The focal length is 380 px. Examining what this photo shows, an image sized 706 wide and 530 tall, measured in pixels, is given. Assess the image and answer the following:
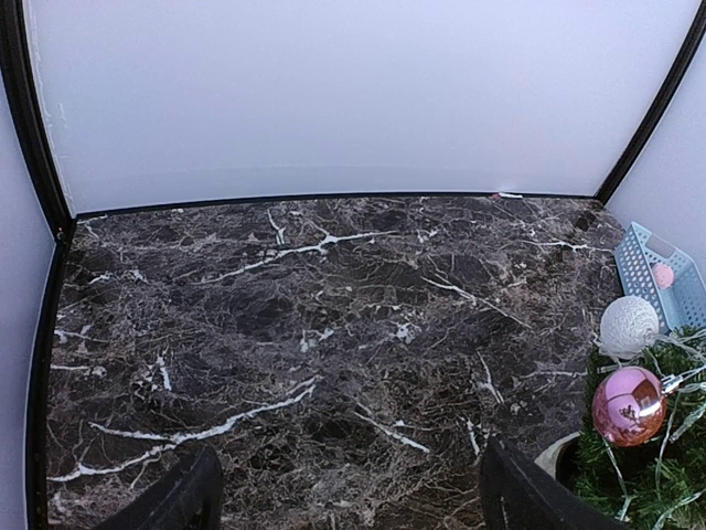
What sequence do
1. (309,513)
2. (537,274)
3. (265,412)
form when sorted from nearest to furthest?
(309,513) → (265,412) → (537,274)

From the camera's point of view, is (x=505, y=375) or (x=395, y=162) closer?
(x=505, y=375)

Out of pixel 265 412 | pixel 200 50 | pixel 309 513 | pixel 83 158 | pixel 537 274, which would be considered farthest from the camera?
pixel 537 274

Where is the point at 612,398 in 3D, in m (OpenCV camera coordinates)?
(0.146, 0.071, 0.161)

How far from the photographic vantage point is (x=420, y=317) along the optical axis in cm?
44.8

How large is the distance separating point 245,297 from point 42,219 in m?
0.326

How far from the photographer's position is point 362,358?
395mm

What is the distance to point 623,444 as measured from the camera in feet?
0.506

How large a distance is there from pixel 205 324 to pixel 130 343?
3.36 inches

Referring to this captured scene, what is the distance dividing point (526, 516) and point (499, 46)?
0.598 meters

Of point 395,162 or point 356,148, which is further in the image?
point 395,162

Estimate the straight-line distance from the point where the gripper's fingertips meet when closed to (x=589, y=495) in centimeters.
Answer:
22.1

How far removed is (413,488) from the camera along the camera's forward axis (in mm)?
307

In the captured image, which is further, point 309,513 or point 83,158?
point 83,158

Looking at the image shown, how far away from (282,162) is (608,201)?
875mm

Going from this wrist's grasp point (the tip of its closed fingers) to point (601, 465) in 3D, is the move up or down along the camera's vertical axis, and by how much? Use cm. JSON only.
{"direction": "down", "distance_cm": 8.3}

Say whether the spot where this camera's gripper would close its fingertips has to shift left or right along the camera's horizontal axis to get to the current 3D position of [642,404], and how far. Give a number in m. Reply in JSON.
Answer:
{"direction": "right", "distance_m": 0.160}

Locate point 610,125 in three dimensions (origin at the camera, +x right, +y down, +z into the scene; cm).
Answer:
(60.6, -32.1, 66.9)

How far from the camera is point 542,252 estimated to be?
59.5cm

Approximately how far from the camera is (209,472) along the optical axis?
0.281 feet

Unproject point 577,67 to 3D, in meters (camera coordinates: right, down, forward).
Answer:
(0.427, -0.363, 0.533)

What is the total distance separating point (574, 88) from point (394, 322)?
0.566 meters

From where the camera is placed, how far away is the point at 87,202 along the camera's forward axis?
0.466 meters

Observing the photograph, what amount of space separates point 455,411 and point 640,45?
793 mm

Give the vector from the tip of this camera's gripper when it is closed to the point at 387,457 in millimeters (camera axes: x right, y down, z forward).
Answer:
(39, 126, 233)

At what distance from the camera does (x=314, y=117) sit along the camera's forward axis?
493mm

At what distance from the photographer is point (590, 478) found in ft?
0.654
